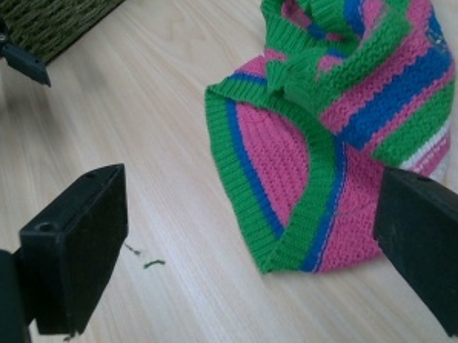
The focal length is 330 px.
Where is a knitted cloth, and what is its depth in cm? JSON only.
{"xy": [329, 109], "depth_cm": 16.9}
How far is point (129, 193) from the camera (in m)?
0.257
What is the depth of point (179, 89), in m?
0.280
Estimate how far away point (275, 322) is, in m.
0.179
